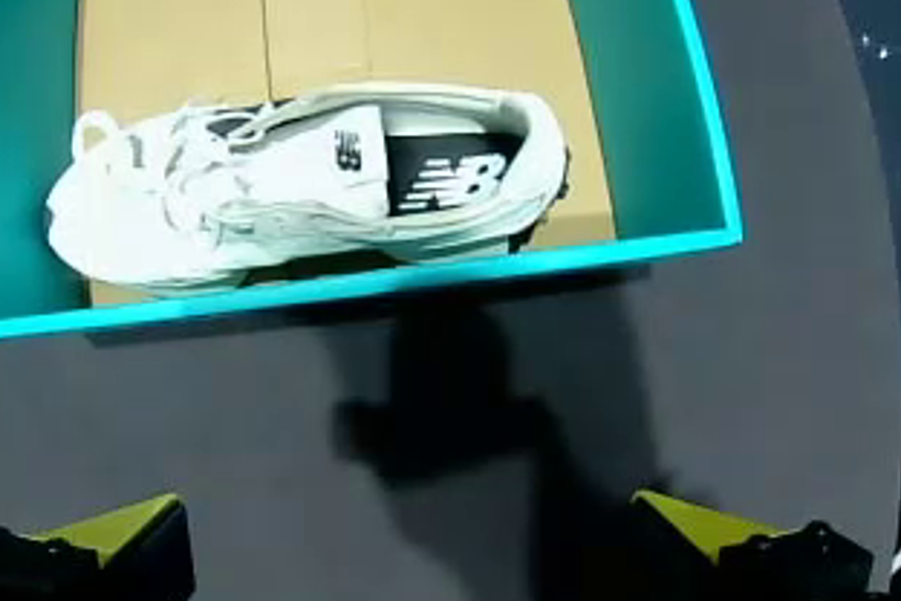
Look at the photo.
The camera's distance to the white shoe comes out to 27.4 centimetres.
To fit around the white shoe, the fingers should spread 7.8 centimetres.
